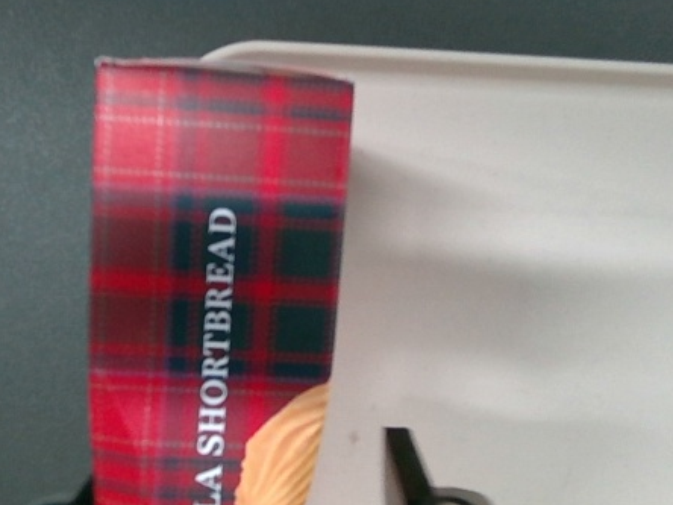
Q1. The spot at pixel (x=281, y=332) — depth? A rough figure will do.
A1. 0.10 m, roughly.

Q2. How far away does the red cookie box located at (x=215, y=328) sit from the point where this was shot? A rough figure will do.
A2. It's 0.10 m away.

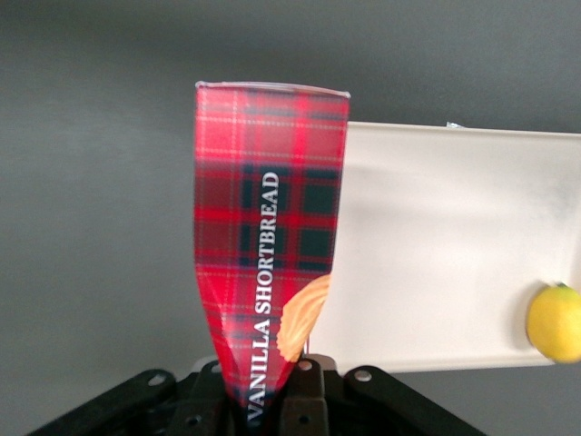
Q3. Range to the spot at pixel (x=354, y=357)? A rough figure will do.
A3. Approximately 0.39 m.

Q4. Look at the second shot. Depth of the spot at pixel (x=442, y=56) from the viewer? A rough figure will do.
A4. Its depth is about 0.34 m.

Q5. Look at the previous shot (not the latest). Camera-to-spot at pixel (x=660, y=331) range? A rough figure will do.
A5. It's 0.21 m away.

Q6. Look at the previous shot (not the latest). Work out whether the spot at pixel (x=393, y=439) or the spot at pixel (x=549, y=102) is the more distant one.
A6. The spot at pixel (x=549, y=102), it's more distant.

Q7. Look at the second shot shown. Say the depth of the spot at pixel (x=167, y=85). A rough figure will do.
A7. About 0.32 m.

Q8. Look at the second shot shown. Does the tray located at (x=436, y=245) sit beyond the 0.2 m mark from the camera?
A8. yes

